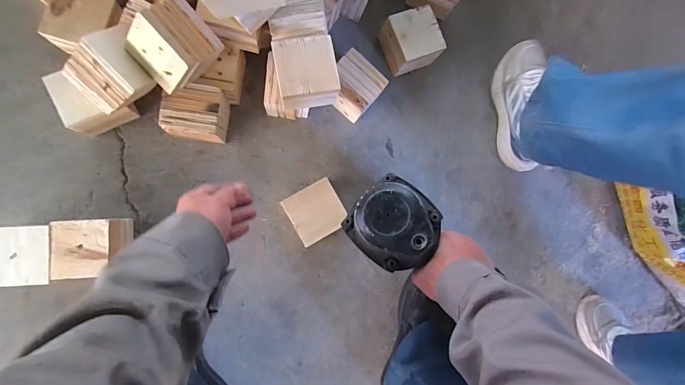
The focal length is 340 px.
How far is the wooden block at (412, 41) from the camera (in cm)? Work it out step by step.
Edges: (382, 50), (440, 28)
Actual size ≈ 12.5 cm
Apparent size = √((440 − 382)² + (50 − 28)²) = 62 px
Depth = focal length × actual size ÷ apparent size = 340 × 12.5 ÷ 62 = 68.5 cm
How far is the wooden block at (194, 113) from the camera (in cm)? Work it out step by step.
Edges: (158, 113), (230, 113)
Actual size ≈ 13.1 cm
Apparent size = 230 − 158 = 72 px
Depth = focal length × actual size ÷ apparent size = 340 × 13.1 ÷ 72 = 61.9 cm
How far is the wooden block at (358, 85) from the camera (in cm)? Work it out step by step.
Edges: (372, 64), (333, 106)
Actual size ≈ 11.0 cm
Apparent size = √((372 − 333)² + (106 − 64)²) = 57 px
Depth = focal length × actual size ÷ apparent size = 340 × 11.0 ÷ 57 = 65.6 cm
